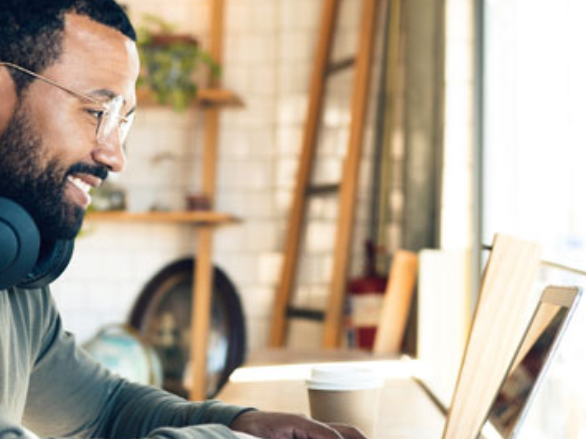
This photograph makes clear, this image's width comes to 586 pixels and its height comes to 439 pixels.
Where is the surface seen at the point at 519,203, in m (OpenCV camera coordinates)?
(0.63, -0.04, 2.81)

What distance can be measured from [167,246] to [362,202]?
3.37ft

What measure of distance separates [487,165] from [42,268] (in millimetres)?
2244

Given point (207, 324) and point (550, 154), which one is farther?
point (207, 324)

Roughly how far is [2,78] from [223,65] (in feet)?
12.3

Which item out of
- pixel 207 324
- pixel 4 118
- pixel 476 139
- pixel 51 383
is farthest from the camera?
pixel 207 324

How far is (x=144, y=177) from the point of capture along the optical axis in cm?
506

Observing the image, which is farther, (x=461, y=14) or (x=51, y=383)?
(x=461, y=14)

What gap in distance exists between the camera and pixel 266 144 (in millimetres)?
5031

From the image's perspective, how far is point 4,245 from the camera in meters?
1.28

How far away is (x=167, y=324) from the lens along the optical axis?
16.2 feet

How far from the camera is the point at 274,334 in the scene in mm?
4790

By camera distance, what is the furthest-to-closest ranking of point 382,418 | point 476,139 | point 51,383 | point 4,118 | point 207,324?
point 207,324 > point 476,139 > point 382,418 > point 51,383 > point 4,118

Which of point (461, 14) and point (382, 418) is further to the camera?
point (461, 14)

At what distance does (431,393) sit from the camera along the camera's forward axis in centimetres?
255

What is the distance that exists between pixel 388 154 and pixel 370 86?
14.9 inches

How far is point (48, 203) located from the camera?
1379 millimetres

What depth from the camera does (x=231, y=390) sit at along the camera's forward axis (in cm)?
256

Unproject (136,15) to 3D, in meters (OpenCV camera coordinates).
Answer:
(-0.81, -1.04, 5.08)

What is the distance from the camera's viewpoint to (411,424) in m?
2.06

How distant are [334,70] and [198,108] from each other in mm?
711

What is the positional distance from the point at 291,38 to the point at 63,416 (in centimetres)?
359

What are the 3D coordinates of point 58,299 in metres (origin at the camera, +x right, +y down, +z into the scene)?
(-1.22, 0.41, 5.05)
